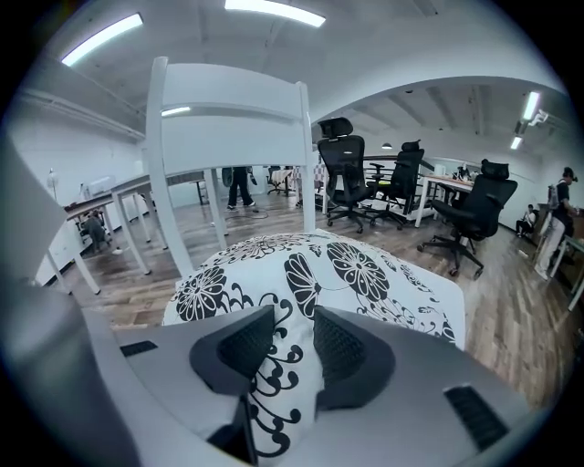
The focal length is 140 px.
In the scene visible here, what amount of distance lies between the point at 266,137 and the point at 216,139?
10.4cm

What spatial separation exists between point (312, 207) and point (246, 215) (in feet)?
6.758

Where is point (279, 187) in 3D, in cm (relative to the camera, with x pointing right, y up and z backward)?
(-42.0, 188.5, -491.7)

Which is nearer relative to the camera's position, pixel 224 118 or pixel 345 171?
pixel 224 118

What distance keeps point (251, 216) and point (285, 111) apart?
2031 millimetres

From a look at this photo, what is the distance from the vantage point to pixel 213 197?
2.948 feet

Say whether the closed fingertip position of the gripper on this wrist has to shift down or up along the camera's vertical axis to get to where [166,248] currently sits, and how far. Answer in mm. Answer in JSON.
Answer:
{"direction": "down", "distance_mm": 68}

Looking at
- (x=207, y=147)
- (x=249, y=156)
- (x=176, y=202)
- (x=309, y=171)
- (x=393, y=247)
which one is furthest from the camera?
(x=176, y=202)

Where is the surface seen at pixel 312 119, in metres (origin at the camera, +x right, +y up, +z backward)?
(0.614, 3.401, -3.176)

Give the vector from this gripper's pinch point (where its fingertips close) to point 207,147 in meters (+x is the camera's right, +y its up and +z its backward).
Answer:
(-0.134, 0.207, -0.080)

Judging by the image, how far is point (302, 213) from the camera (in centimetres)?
219.8

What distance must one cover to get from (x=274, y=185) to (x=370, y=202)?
347.6cm

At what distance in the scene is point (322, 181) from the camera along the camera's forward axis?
6.298ft

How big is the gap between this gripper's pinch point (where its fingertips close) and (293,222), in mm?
1764

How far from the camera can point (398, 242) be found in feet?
3.931

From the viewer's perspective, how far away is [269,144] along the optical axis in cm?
25.5

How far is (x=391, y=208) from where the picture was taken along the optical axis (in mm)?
1890

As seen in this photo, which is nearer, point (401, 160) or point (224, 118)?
point (224, 118)

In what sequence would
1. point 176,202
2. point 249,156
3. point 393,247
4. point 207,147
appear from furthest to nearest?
point 176,202 → point 393,247 → point 249,156 → point 207,147

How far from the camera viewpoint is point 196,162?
184mm

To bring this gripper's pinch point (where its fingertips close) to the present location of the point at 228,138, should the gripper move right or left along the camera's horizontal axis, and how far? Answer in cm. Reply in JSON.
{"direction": "left", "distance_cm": 10.6}

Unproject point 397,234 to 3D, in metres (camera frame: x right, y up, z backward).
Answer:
(1.229, 0.038, -1.358)

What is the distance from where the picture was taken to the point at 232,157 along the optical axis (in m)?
0.218

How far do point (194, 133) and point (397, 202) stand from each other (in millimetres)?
2309

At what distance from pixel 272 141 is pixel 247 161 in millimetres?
75

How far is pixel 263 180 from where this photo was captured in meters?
4.886

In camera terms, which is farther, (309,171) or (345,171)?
(345,171)
